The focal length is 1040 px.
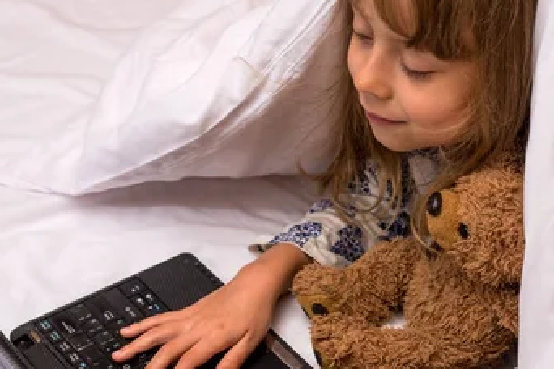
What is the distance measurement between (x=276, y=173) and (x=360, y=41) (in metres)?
0.32

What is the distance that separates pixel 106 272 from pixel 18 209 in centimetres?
14

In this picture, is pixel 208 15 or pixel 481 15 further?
pixel 208 15

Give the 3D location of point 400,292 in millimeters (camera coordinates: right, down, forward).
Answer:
(125, 109, 1048)

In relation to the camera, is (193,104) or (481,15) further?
(193,104)

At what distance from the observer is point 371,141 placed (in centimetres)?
109

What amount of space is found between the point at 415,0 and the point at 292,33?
0.67 ft

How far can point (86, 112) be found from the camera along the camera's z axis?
124 centimetres

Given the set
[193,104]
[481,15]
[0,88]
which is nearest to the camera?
[481,15]

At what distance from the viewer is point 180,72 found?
1.14m

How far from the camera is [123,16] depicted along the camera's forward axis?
58.6 inches

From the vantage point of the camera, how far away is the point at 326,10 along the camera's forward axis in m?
1.01

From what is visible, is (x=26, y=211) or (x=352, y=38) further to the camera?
(x=26, y=211)

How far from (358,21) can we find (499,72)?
13 centimetres

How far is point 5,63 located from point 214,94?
0.45m

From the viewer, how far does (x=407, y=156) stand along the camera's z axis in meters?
1.05

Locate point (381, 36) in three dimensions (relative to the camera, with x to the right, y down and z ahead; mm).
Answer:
(89, -126, 889)

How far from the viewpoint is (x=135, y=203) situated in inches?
47.3

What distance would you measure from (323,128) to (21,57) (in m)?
0.48

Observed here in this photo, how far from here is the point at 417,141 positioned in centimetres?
93

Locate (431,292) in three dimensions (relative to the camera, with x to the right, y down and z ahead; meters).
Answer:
(0.15, 0.10, 0.99)

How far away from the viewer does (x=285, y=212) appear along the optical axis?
1202 millimetres

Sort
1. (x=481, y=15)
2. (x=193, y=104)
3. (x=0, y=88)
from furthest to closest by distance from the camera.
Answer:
(x=0, y=88) > (x=193, y=104) > (x=481, y=15)
